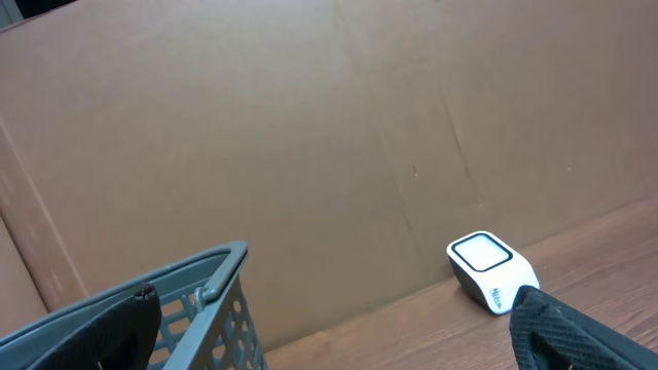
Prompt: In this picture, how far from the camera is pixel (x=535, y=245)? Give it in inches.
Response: roughly 25.7 in

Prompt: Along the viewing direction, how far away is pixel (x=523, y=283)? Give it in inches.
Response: roughly 20.0 in

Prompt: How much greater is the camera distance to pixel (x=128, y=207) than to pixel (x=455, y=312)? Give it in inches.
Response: roughly 4.0 in

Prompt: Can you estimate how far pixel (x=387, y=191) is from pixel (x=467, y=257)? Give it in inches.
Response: roughly 7.4 in

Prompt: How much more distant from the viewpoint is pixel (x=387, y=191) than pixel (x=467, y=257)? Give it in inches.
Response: roughly 4.0 in

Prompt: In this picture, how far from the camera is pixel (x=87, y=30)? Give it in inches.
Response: roughly 24.0 in

